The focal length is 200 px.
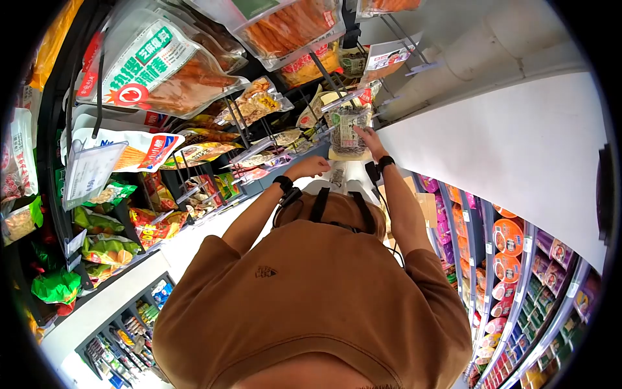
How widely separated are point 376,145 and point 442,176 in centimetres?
28.3

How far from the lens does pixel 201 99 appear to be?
0.27 m

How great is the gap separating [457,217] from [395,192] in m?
0.81

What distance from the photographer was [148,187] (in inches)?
21.77

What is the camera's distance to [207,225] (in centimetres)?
151.8

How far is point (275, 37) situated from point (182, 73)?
0.428ft

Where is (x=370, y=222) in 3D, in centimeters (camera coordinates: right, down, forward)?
(17.6, 8.1, 53.7)

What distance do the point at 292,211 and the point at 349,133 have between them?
12.94 inches

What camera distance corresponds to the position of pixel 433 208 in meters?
1.03

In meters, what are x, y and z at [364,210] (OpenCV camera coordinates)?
(0.170, 0.051, 0.577)

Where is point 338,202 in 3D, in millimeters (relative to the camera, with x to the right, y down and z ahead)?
(88, 24, 567)

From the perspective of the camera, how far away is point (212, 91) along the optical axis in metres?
0.27

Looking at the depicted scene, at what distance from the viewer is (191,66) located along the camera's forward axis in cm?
18.3

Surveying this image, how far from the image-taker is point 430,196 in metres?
1.02

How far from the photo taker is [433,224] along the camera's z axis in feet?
3.46

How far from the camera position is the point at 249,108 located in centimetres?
43.4
